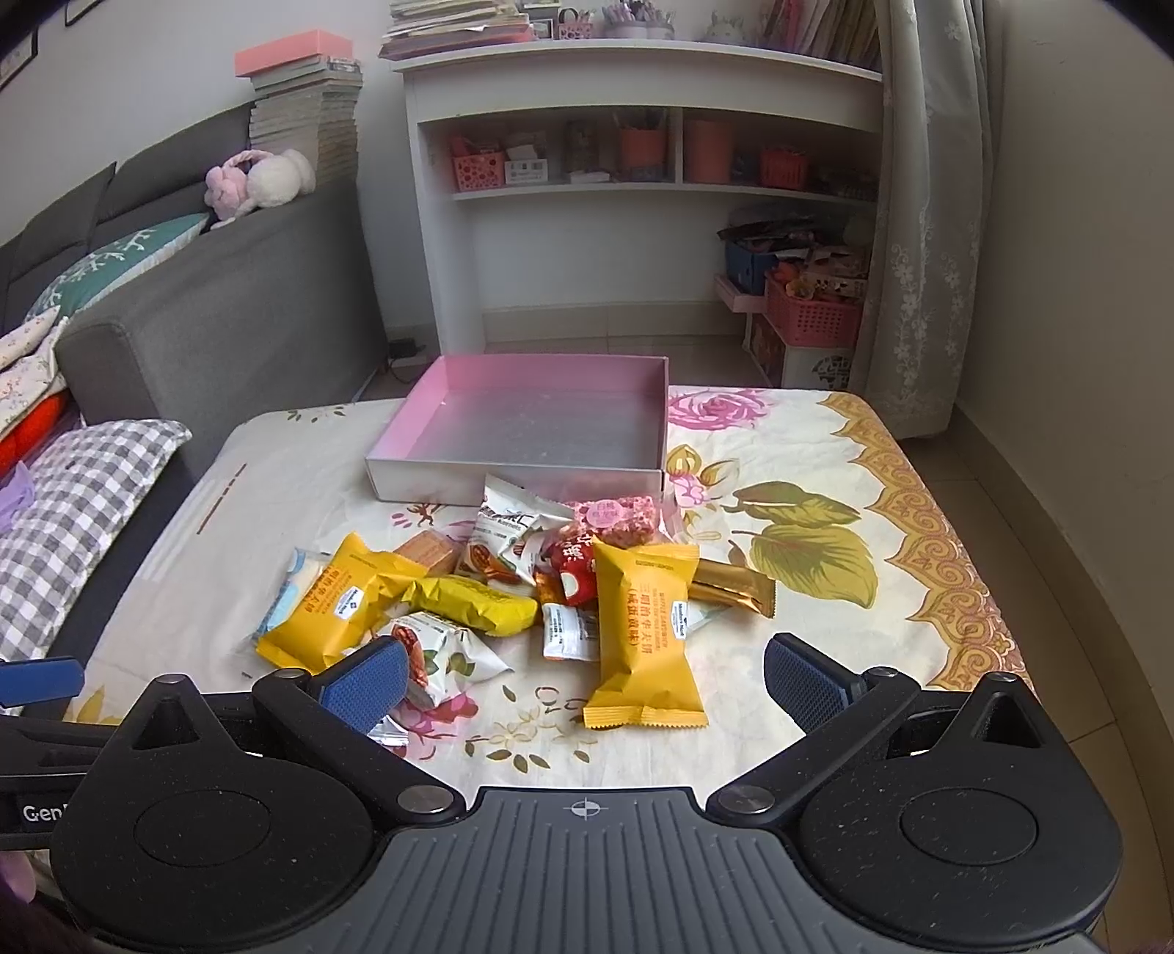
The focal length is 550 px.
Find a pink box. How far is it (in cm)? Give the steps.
Pixel: (560, 425)
Edge pixels: (385, 431), (666, 427)
Apparent span = √((666 − 385)² + (431 − 427)²) = 281 px
True span ≈ 25.7 cm
Depth = focal length × true span / apparent span = 550 × 25.7 / 281 = 50.3 cm
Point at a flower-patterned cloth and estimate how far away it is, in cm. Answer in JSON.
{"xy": [792, 485], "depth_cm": 43.8}
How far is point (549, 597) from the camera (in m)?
0.334
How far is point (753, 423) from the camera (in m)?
0.514
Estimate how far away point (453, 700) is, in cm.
30.6
